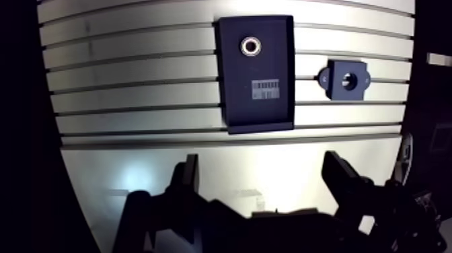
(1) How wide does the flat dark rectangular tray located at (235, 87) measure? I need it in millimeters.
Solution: 135
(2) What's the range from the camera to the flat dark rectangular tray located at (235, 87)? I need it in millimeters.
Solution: 464
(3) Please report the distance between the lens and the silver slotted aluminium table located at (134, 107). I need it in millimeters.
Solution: 491
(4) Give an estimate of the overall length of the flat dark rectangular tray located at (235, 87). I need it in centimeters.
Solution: 21.1
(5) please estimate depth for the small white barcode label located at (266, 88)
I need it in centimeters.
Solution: 46.3
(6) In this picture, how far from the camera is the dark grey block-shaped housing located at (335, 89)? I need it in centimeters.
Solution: 44.3
